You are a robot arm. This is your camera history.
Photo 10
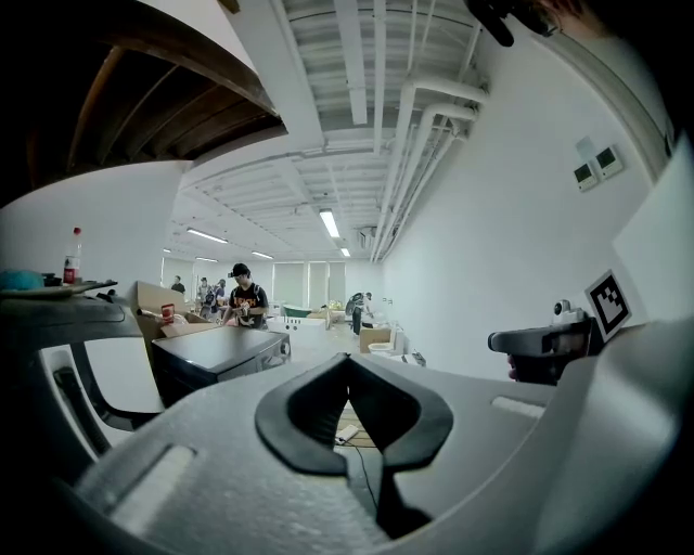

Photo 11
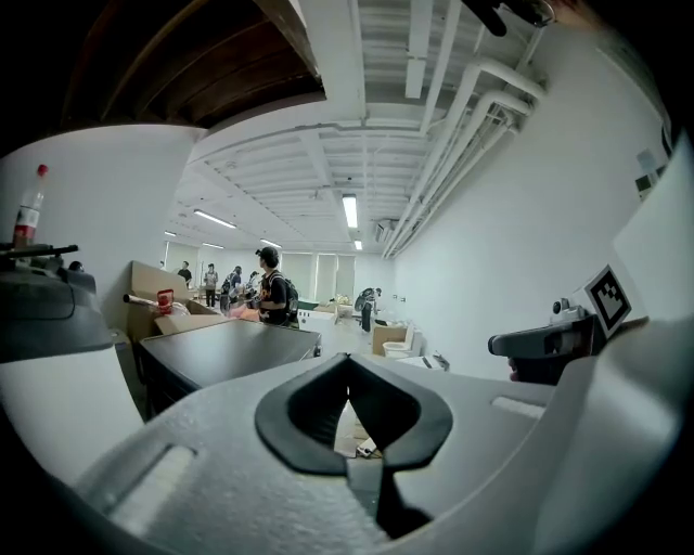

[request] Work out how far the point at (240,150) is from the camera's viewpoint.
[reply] Approximately 5.0 ft.
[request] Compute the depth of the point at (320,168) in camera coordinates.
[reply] Somewhere near 5.7 ft.
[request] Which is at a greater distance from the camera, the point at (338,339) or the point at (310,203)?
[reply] Looks like the point at (338,339).
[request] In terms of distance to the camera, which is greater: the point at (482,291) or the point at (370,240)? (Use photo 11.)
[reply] My answer is the point at (370,240).
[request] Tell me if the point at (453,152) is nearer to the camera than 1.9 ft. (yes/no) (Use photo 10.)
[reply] No
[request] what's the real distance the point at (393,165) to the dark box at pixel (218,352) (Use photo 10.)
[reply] About 6.0 ft.
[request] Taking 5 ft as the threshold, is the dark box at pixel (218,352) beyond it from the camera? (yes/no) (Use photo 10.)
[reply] No
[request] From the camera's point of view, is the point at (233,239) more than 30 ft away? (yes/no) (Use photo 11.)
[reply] No
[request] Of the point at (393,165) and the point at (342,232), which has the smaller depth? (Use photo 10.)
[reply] I'd say the point at (393,165).
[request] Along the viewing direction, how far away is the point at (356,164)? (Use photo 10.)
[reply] Approximately 5.8 ft.
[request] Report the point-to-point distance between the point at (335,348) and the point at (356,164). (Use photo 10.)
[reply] ~12.1 ft
